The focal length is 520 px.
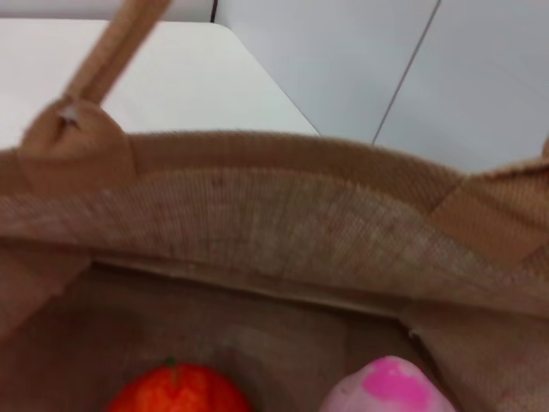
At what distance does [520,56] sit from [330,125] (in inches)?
9.11

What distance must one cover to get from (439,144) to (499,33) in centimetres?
10.3

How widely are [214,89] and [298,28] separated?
11.9 cm

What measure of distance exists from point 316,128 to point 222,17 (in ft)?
0.851

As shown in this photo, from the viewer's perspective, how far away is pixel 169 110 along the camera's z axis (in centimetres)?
53.2

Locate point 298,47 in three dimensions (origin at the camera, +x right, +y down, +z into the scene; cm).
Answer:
(2.1, -18.4, 60.0)

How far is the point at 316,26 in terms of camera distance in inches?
22.25

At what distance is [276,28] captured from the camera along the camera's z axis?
0.630 meters

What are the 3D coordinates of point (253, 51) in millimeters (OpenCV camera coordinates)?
(-35, -205, 687)

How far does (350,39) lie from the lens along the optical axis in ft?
1.713

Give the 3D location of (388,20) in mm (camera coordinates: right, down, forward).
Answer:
(97, -169, 474)

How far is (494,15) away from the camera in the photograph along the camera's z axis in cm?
38.1

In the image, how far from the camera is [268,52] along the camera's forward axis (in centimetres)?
65.6

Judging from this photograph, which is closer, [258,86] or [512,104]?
[512,104]

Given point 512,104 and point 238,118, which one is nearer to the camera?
point 512,104

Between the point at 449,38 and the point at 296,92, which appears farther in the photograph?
the point at 296,92

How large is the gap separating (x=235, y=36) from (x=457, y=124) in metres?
0.379

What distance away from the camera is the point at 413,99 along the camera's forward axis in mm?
469

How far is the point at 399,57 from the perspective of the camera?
47.3 centimetres

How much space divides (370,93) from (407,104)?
50mm

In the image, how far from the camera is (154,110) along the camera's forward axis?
0.524 meters
